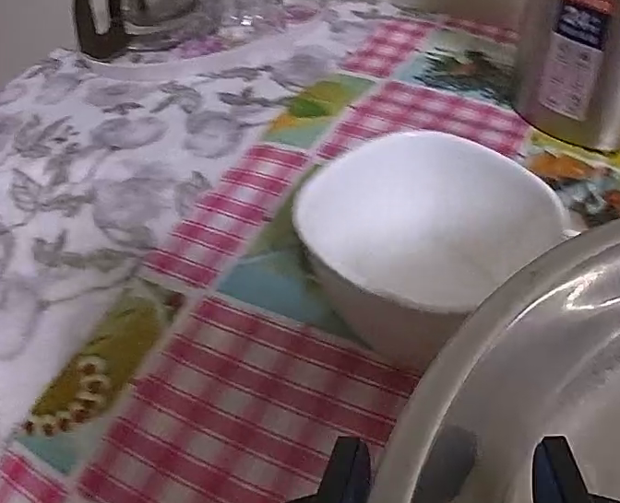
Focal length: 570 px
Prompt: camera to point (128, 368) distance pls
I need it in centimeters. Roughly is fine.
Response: Roughly 27 cm from the viewpoint.

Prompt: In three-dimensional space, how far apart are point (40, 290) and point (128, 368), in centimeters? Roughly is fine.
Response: 9 cm

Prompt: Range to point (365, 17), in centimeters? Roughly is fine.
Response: Estimated at 54 cm.

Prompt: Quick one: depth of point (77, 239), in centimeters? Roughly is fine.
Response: It's roughly 34 cm from the lens.

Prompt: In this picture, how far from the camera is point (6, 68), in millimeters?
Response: Close to 992 mm.

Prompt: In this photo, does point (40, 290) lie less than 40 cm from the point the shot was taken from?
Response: yes

